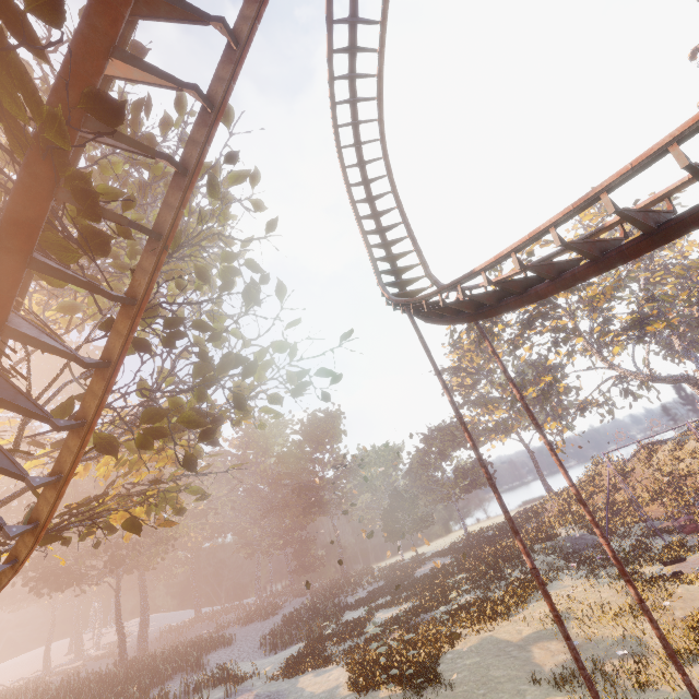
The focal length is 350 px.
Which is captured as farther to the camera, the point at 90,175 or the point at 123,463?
the point at 123,463

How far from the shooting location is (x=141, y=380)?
764 cm

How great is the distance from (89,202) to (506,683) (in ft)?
58.8

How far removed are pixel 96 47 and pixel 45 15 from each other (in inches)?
55.9

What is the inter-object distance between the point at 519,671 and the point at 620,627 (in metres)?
4.44

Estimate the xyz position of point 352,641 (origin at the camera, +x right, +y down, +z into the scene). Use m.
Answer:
(0.18, 19.07, 22.81)

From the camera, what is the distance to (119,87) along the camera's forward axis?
10.0m

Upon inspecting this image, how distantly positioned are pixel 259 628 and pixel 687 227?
173 feet

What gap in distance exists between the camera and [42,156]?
3.95m

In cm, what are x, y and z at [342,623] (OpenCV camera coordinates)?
(-56, 2170, 2772)

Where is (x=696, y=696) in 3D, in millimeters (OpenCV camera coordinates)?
(7294, 7294, 7352)

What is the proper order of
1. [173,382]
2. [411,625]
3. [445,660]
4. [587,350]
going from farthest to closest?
[587,350] > [411,625] > [445,660] > [173,382]

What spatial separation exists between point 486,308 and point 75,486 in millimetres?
45649

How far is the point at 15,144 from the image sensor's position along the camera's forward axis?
13.1 ft

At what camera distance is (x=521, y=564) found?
25375mm

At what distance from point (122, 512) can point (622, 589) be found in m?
20.9

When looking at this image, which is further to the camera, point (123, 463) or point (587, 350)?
point (587, 350)

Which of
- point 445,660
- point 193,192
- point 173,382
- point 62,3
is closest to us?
point 62,3

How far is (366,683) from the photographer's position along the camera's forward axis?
49.1 feet

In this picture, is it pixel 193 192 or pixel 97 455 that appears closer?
pixel 97 455

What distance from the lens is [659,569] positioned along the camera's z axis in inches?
752

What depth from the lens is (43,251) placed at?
16.0 feet

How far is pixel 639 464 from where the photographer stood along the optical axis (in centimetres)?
3725
